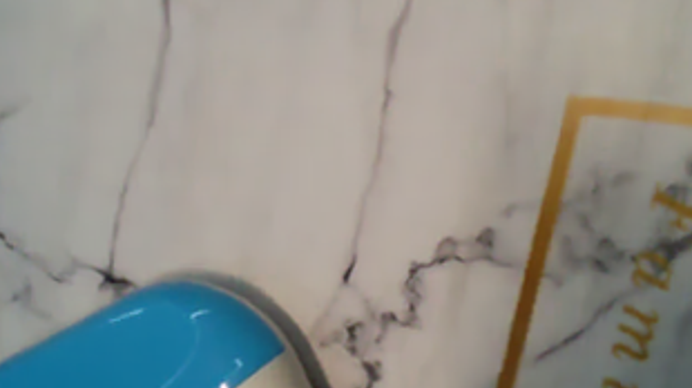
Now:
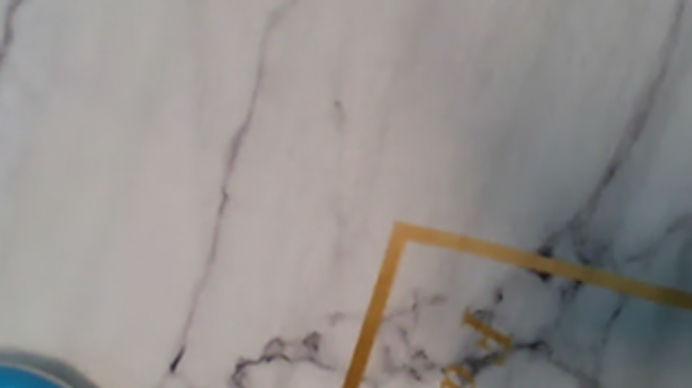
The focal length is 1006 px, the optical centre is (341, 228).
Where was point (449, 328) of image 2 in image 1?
[638, 210]
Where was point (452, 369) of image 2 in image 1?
[643, 256]
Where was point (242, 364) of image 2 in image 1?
[414, 269]
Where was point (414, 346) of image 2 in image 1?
[598, 234]
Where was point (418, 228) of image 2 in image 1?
[595, 100]
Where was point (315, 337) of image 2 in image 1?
[489, 233]
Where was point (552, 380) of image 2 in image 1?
out of view
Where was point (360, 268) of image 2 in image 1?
[533, 152]
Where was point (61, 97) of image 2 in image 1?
[225, 11]
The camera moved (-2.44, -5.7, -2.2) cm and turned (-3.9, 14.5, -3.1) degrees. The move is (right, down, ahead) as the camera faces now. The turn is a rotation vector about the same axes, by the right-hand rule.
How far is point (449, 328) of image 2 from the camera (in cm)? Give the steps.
In image 1: (638, 210)
Lens distortion: small
Without the rotation = (638, 210) rotated by (3.9, -14.5, 3.1) degrees = (378, 152)
Parallax in y = 152 - 328 = -176 px
Pixels from centre = 152 - 228 = -76 px
Depth = (focal length * move down - pixels from centre * move ahead) / parallax = (1006 * (-5.7) - (-76) * (-2.2)) / (-176) = (-5734.2 - 167.2) / (-176) = -5901.4 / (-176) = 33.5 cm
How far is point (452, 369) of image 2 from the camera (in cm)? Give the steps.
In image 1: (643, 256)
Lens distortion: small
Without the rotation = (643, 256) rotated by (3.9, -14.5, 3.1) degrees = (380, 196)
Parallax in y = 196 - 369 = -173 px
Pixels from centre = 196 - 228 = -32 px
Depth = (focal length * move down - pixels from centre * move ahead) / parallax = (1006 * (-5.7) - (-32) * (-2.2)) / (-173) = (-5734.2 - 70.4) / (-173) = -5804.6 / (-173) = 33.6 cm
